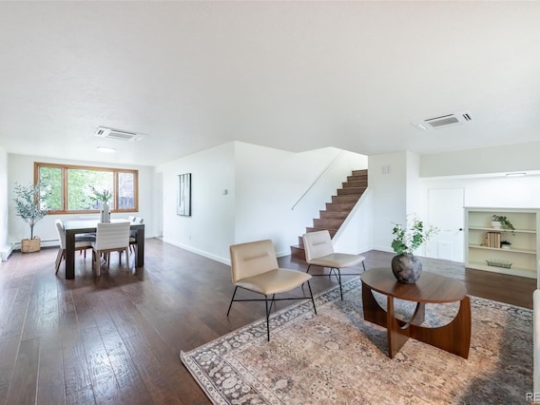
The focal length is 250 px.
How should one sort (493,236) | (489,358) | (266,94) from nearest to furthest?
(489,358) → (266,94) → (493,236)

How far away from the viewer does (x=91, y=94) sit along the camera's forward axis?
8.71ft

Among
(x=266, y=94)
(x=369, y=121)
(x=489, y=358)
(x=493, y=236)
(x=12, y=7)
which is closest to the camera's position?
(x=12, y=7)

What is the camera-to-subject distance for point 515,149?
430cm

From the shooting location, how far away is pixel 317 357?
1.89m

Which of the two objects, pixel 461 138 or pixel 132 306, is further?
pixel 461 138

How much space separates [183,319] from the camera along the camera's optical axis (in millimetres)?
2568

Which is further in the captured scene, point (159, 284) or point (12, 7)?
point (159, 284)

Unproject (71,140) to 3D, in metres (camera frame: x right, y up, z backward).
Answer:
(-3.53, 1.12, -4.64)

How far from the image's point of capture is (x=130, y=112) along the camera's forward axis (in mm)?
3144

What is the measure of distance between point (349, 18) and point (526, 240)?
4752 millimetres

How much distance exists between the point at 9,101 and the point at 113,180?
16.5 feet

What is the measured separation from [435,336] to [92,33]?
132 inches

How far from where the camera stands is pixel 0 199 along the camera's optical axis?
5.15m

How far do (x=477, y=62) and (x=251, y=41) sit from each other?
1790mm

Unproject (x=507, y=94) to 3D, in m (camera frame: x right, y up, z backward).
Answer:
(2.44, 1.11, -2.41)

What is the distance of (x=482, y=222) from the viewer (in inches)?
166

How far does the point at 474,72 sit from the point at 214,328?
10.7 feet

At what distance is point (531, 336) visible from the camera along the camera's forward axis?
202 centimetres

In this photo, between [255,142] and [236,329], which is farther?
[255,142]

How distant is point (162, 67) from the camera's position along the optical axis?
209 centimetres

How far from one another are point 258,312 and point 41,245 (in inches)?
265

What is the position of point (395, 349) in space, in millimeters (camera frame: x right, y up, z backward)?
(976, -1140, -1874)
